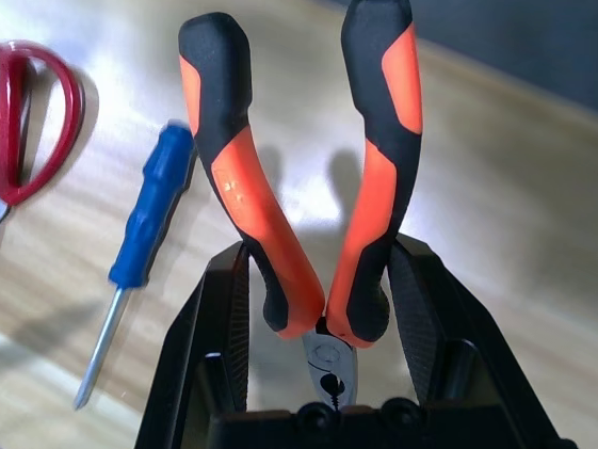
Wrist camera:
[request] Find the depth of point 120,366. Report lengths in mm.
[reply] 226 mm
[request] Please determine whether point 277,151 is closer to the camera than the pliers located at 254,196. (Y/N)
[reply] N
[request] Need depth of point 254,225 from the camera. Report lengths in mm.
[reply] 111 mm
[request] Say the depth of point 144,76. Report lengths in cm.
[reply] 24.5 cm
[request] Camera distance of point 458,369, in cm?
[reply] 8.6 cm
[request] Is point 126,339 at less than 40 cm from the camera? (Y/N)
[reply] Y
